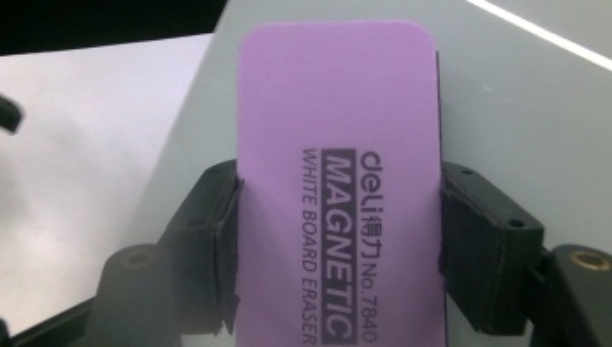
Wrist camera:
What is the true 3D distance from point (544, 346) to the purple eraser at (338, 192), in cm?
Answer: Somewhere around 4 centimeters.
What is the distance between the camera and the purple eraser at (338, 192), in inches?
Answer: It's about 3 inches away.
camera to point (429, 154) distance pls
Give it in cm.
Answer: I'd say 8 centimeters.
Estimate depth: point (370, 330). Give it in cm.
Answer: Somewhere near 8 centimeters.
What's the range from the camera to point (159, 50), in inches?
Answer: About 18 inches.
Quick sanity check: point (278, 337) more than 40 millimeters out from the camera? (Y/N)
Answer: Y.
